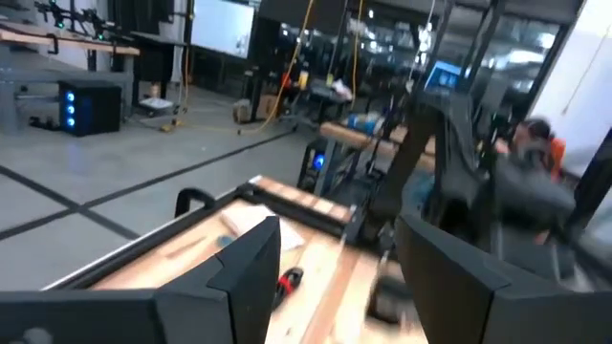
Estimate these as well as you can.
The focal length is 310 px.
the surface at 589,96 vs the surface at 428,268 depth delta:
349 centimetres
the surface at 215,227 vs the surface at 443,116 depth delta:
24 centimetres
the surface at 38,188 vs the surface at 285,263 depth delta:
141 centimetres
